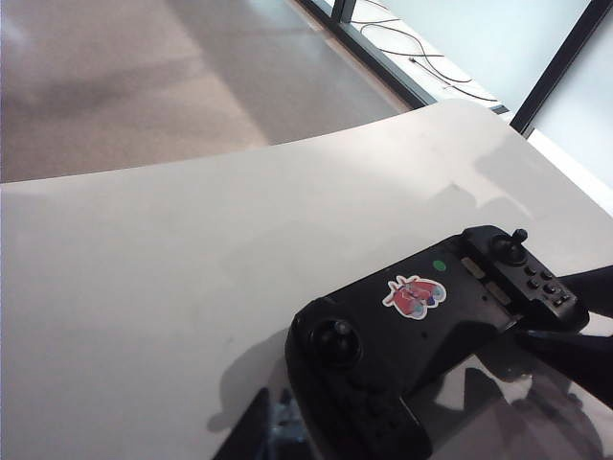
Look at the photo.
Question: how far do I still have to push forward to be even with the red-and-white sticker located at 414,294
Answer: That'd be 199 mm.

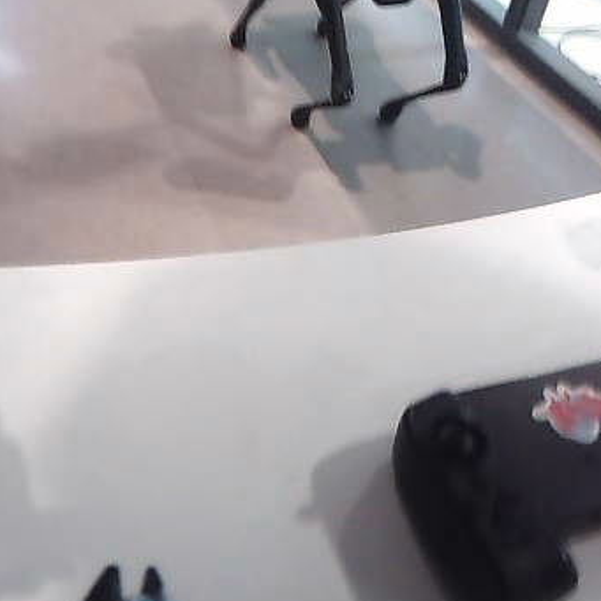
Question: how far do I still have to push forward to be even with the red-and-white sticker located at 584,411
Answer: That'd be 261 mm.

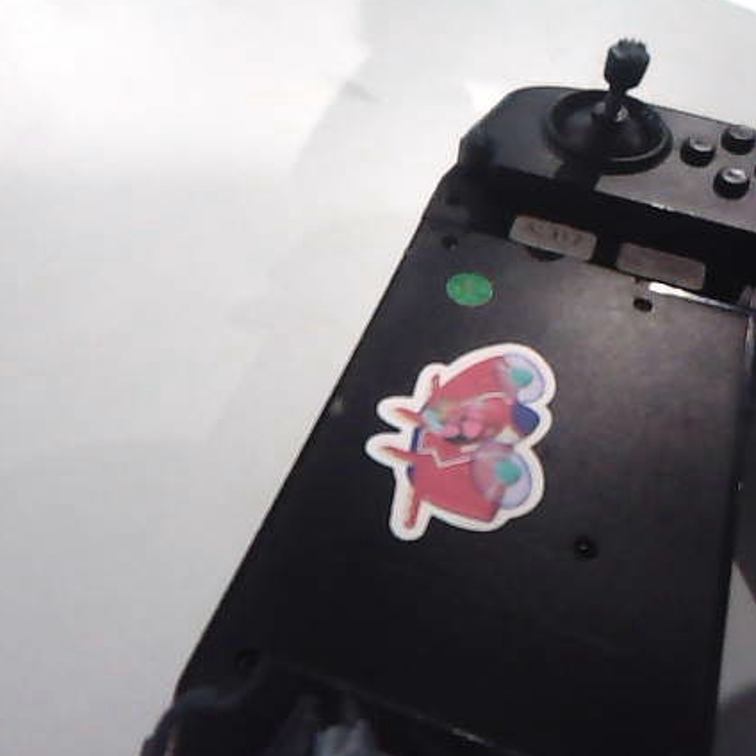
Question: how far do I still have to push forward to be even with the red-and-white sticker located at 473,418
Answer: That'd be 72 mm.

